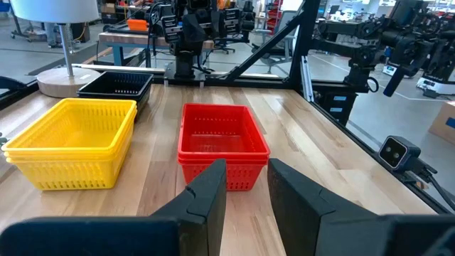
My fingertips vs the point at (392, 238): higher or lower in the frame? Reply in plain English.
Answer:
The fingertips are higher in the frame.
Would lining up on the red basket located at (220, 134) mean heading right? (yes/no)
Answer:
No
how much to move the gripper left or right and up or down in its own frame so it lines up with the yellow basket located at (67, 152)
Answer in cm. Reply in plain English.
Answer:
Shift 19.3 cm left and 5.6 cm down.
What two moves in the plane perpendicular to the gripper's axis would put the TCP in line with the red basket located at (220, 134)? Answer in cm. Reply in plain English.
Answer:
It's 2.8 cm left and 10.3 cm down in the gripper's frame.
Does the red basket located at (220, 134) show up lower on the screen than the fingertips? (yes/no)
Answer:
No.
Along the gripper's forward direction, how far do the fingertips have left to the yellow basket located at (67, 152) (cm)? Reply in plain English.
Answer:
13.5 cm ahead.
